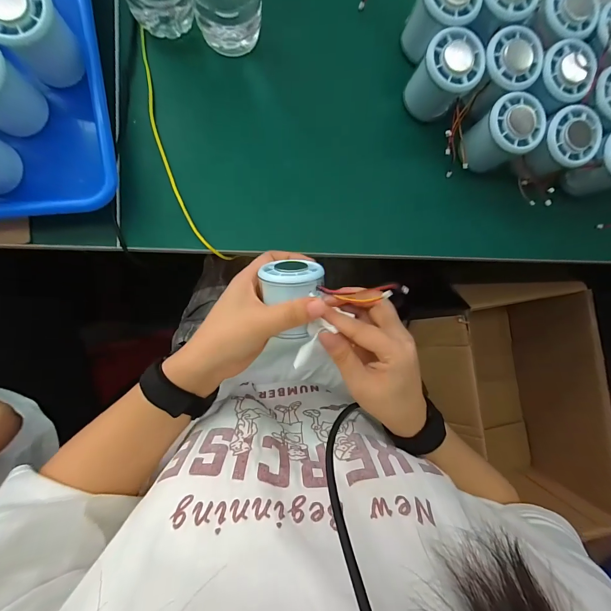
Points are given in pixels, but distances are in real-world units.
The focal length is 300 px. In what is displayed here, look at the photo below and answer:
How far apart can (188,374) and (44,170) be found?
256 mm

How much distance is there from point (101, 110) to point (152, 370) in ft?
0.759

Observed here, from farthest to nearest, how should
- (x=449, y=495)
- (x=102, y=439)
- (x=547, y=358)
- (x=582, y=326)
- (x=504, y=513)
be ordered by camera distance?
(x=547, y=358) → (x=582, y=326) → (x=102, y=439) → (x=504, y=513) → (x=449, y=495)

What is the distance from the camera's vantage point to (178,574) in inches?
6.63

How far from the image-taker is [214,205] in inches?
15.64

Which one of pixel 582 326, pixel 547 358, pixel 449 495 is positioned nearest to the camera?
pixel 449 495

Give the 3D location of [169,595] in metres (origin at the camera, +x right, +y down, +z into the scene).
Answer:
(-0.072, 0.154, 0.160)

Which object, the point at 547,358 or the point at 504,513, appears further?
the point at 547,358

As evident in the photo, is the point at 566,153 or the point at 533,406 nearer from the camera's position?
the point at 566,153

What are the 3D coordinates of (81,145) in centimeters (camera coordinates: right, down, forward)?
(-24.3, -17.3, 32.6)

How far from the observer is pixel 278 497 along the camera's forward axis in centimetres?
21.0

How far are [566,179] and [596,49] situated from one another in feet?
0.400

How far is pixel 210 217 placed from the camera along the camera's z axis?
402 mm

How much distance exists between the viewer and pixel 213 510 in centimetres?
19.9

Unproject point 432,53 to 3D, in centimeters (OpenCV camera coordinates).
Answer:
(11.6, -23.1, 27.6)

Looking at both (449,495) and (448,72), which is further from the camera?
(448,72)

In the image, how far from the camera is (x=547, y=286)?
0.558m

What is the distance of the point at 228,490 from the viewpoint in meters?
0.210

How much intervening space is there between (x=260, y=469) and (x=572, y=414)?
1.939 feet

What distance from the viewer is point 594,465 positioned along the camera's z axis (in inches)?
19.86

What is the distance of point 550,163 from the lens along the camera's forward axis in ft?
1.016

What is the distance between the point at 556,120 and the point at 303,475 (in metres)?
0.402

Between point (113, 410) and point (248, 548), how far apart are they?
7.30 inches
